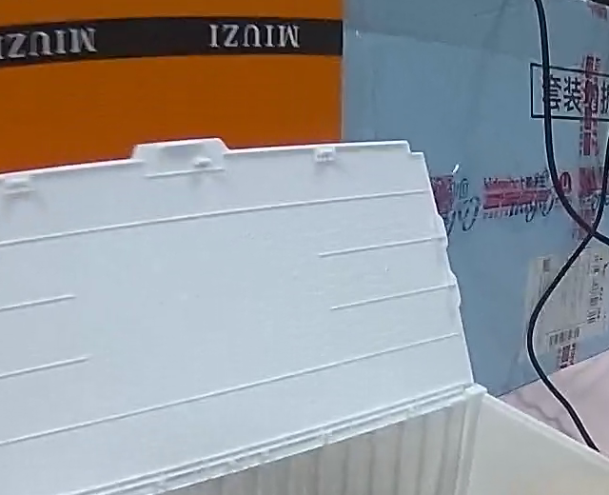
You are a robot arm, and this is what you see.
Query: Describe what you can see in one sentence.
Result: A white plastic container with its ribbed lid open stands in front of an orange box and a light blue box, with a dark cable hanging down on the right.
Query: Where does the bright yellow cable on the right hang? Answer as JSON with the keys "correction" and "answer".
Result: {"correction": "The cable is dark, not bright yellow.", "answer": "It hangs in front of the light blue box."}
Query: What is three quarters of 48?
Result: It's 36.
Query: Find the distance between the open white storage box at pixel (546, 480) and the orange carton at pixel (80, 22). Spell it out.
Result: two hundred thirty-six millimetres
Query: Let me know whether the surface at (239, 154) is farther from the camera than 600 millimetres.
Result: nope
Query: How far does the surface at (555, 29) lie from the point of view of this shot? Spell it out.
Result: four hundred fifty-four millimetres
Query: is the camera less than 90 millimetres away from the orange carton at pixel (80, 22)
Result: nope
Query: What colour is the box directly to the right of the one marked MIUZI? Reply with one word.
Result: Blue
